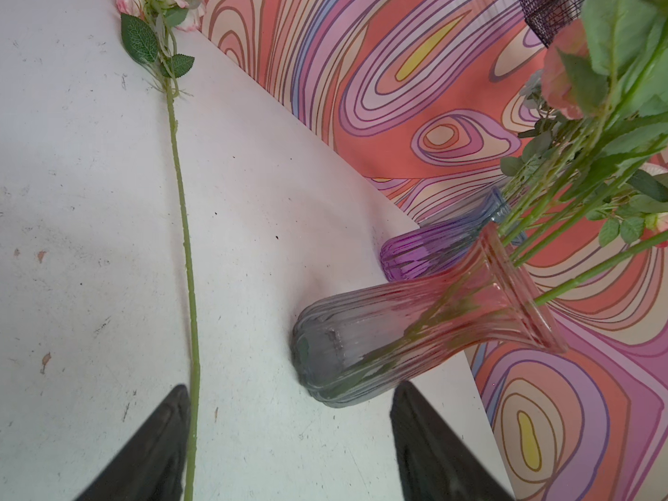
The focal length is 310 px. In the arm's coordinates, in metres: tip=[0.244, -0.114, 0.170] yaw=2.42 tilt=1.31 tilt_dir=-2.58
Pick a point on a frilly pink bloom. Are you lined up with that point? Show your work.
Frilly pink bloom: at (568, 41)
Going straight down, the gripper lands at: (81, 461)
Gap right in the image ≈ 0.127 m
Gap up in the image ≈ 0.213 m
Image right, in the arm's axes = (cos(yaw), sin(yaw)) = (cos(2.42), sin(2.42)) = (-0.751, 0.661)
Image up, in the arm's axes = (-sin(yaw), cos(yaw)) = (-0.661, -0.751)
Move = gap right * image right + gap up * image up = 0.127 * (-0.751, 0.661) + 0.213 * (-0.661, -0.751) = (-0.236, -0.076) m
Goal = tip + move = (0.244, -0.114) + (-0.236, -0.076) = (0.008, -0.190) m
Length of the move = sqrt((-0.236)^2 + (-0.076)^2) = 0.248 m
Lined up (within 0.02 m)? 0.248 >= 0.02, so no
